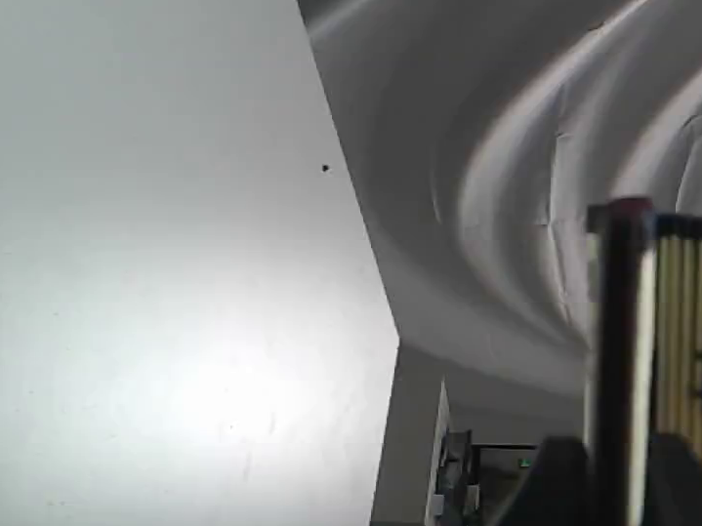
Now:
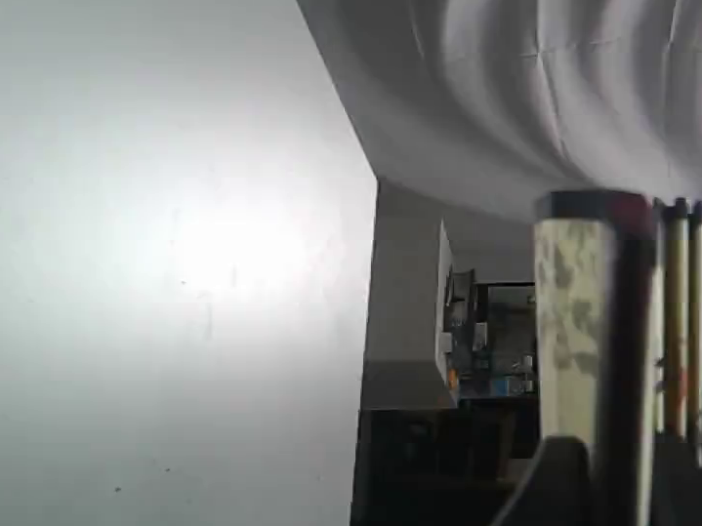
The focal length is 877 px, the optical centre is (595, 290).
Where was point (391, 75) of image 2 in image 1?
[407, 238]
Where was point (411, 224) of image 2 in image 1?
[413, 381]
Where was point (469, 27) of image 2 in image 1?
[485, 197]
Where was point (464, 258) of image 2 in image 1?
[461, 420]
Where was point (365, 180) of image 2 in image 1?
[389, 340]
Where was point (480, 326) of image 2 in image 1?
[472, 489]
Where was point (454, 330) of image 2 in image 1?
[446, 492]
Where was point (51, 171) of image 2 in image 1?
[143, 320]
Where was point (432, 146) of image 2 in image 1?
[440, 306]
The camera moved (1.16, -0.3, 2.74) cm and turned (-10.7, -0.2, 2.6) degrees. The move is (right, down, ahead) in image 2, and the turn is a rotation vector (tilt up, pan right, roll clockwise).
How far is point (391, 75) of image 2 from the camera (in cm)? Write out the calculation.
In image 1: (407, 238)
Lens distortion: small
Without the rotation = (407, 238) rotated by (10.7, 0.2, -2.6) degrees = (399, 79)
Disparity in x = 399 - 391 = 8 px, too small to triangulate
Estimated depth ≈ 179.5 cm
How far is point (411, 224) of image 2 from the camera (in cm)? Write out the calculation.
In image 1: (413, 381)
Lens distortion: small
Without the rotation = (413, 381) rotated by (10.7, 0.2, -2.6) degrees = (417, 225)
Disparity in x = 417 - 411 = 6 px, too small to triangulate
Estimated depth ≈ 217.2 cm
